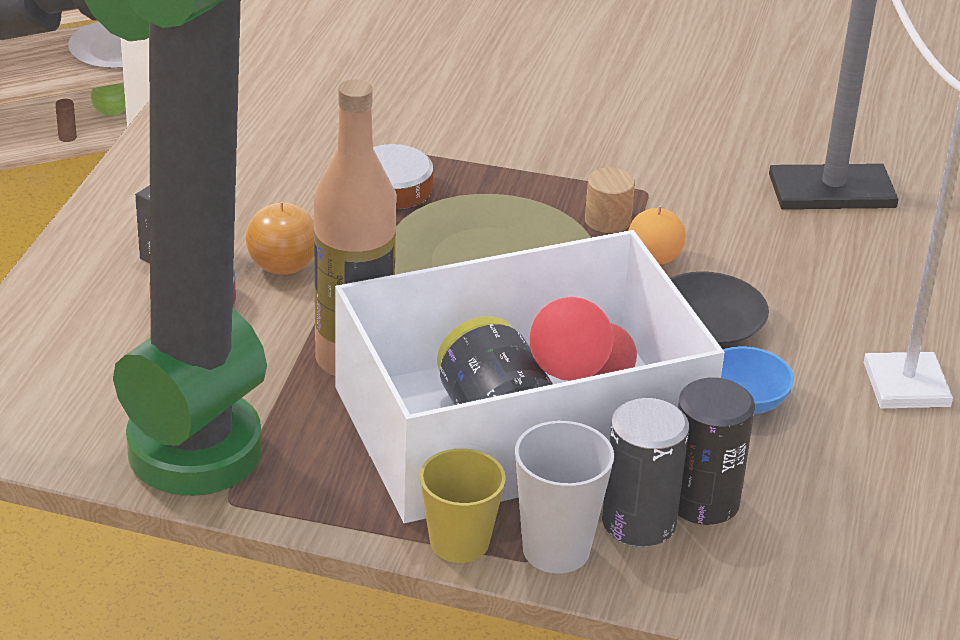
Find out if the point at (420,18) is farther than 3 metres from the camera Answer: No
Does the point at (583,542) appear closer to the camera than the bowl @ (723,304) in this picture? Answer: Yes
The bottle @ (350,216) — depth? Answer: 1.9 metres
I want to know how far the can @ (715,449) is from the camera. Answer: 1.8 metres
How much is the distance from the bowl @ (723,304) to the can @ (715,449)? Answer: 0.3 metres
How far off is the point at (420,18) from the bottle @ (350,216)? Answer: 0.7 metres
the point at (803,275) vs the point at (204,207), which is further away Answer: The point at (803,275)
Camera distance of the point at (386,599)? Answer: 3.0 metres
